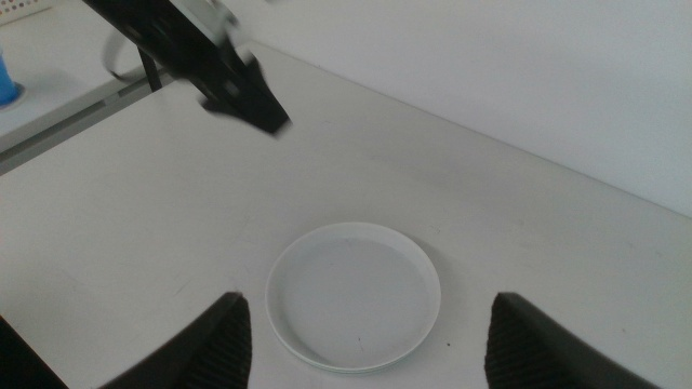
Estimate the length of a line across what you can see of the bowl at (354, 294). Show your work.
True size ≈ 18.5 cm
Edges: (265, 298), (440, 298)
Apparent size = 440 − 265 = 175 px
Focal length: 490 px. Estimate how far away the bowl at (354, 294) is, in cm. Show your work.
Distance from the camera = focal length × true size / apparent size = 490 × 18.5 / 175 = 51.8 cm
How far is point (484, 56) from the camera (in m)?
0.666
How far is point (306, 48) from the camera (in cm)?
87.3
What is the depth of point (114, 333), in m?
0.514
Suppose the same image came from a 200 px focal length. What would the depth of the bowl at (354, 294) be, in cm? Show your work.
Distance from the camera = focal length × true size / apparent size = 200 × 18.5 / 175 = 21.1 cm
